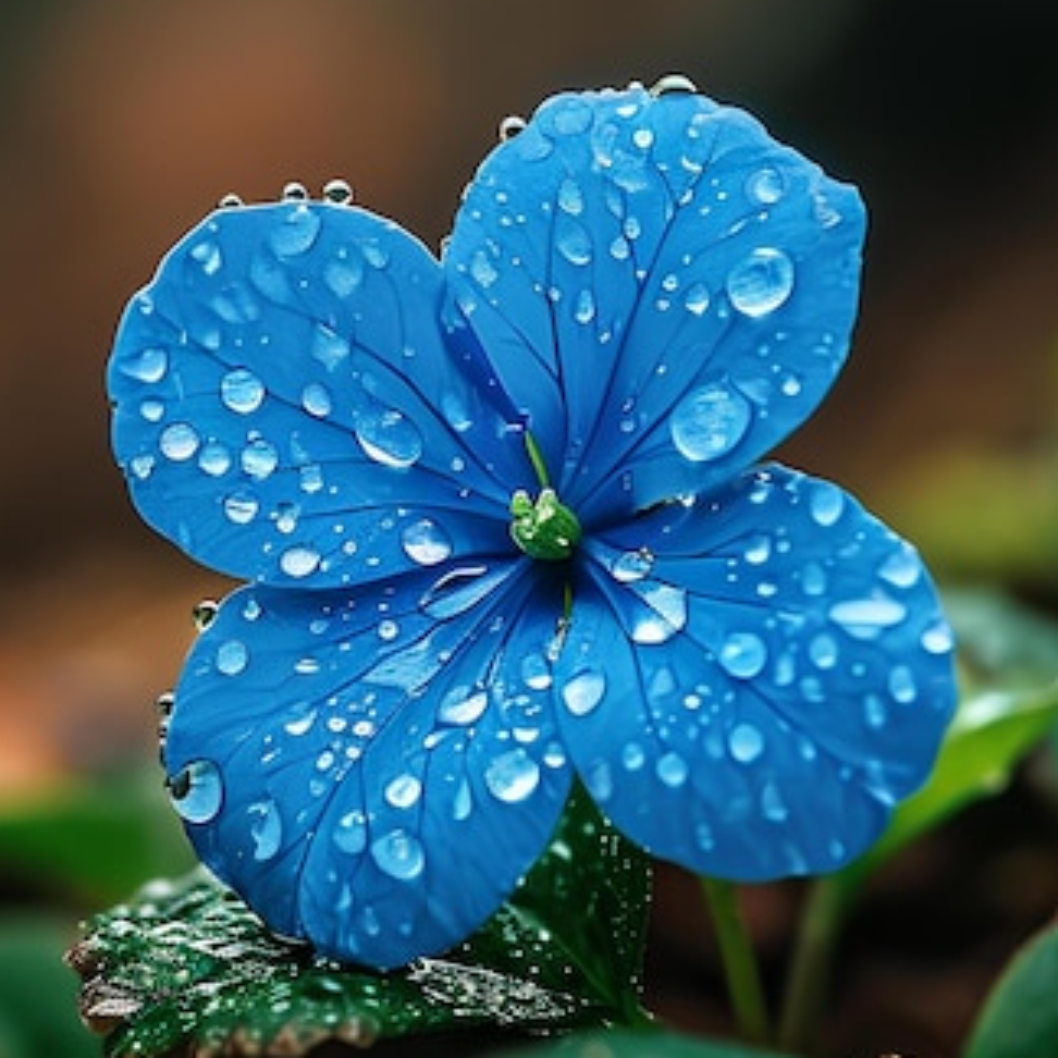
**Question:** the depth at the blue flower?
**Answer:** The blue flower has a depth from the camera of 4.9 inches.

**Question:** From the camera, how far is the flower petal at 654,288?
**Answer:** The flower petal at 654,288 sits 4.9 inches from the camera.

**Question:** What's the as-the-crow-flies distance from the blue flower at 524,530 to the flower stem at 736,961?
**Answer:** Measured point to point, the blue flower at 524,530 and the flower stem at 736,961 are 0.8 inches apart.

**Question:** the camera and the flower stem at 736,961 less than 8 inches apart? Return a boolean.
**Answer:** true

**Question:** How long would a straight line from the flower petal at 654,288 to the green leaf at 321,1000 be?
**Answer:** A string stretched from the flower petal at 654,288 to the green leaf at 321,1000 would measure 1.2 inches.

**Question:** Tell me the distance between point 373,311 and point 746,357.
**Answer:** Measured point to point, point 373,311 and point 746,357 are 0.6 inches apart.

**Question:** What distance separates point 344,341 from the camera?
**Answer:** The distance from the camera to point 344,341 is 5.0 inches.

